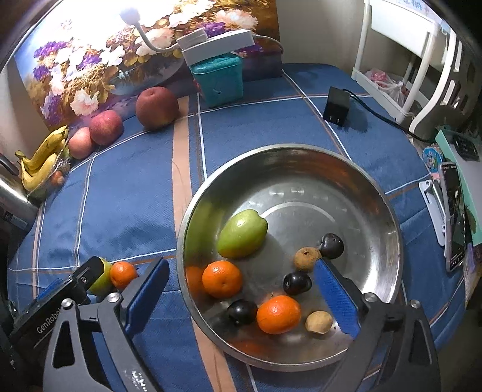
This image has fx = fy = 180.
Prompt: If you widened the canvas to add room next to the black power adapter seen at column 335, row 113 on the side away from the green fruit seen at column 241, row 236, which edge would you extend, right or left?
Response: right

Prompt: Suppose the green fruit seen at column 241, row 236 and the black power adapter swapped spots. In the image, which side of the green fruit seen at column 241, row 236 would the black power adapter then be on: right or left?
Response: left

